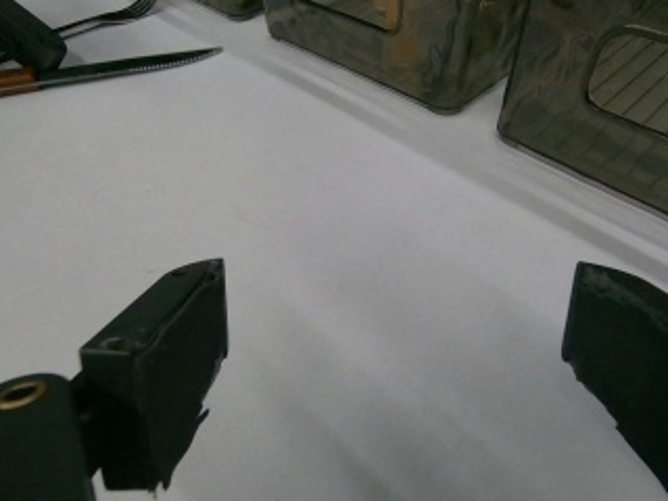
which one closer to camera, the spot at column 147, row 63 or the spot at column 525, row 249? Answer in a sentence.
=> In the depth comparison of the spot at column 147, row 63 and the spot at column 525, row 249, the closer one is the spot at column 525, row 249.
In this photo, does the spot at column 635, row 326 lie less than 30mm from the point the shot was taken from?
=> No.
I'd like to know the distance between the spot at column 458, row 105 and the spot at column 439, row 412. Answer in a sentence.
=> The direct distance between the spot at column 458, row 105 and the spot at column 439, row 412 works out to 152mm.
